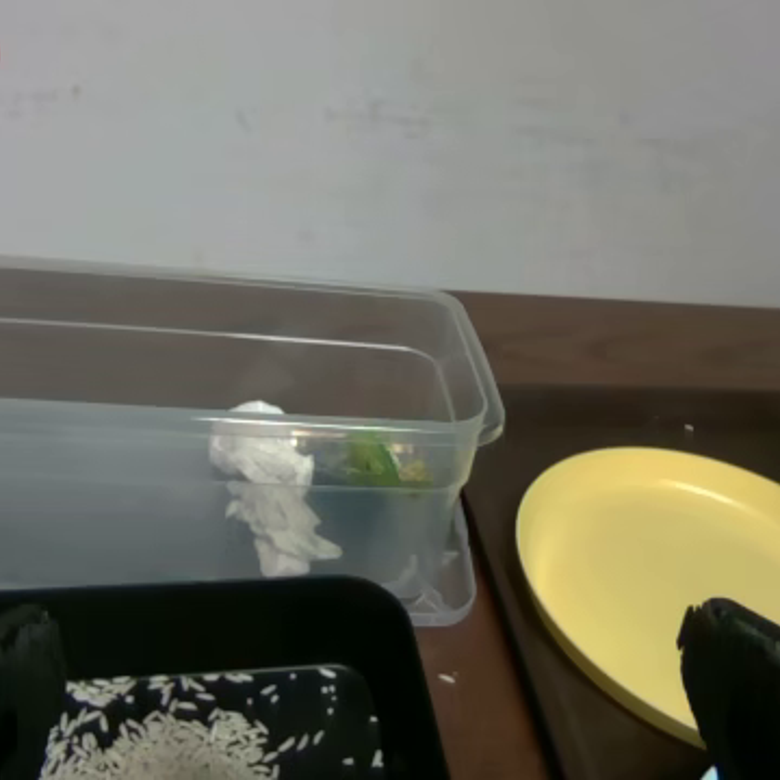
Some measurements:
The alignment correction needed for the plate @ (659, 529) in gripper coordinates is 15.1 cm right and 15.4 cm down.
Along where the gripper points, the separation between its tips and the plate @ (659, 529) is 22.6 cm.
